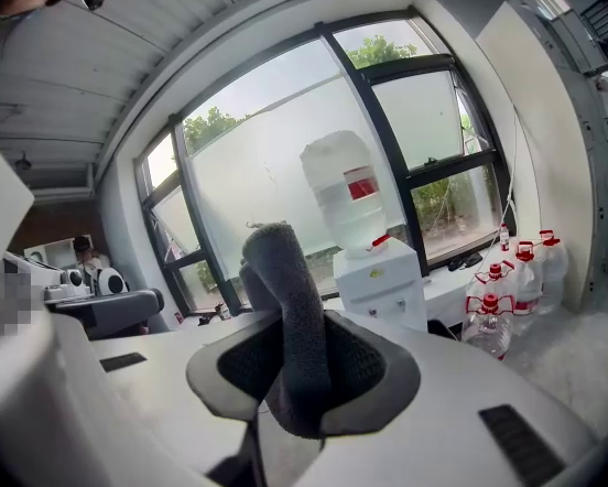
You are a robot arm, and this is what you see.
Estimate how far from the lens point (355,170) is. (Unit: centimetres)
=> 52.0 cm or so.
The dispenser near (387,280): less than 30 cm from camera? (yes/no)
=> No
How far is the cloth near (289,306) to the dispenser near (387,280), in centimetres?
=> It comes to 55.2 cm.
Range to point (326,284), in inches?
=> 54.4 in, roughly.
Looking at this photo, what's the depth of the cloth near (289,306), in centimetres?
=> The cloth near (289,306) sits about 8.9 cm away.
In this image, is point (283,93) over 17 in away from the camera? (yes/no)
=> Yes
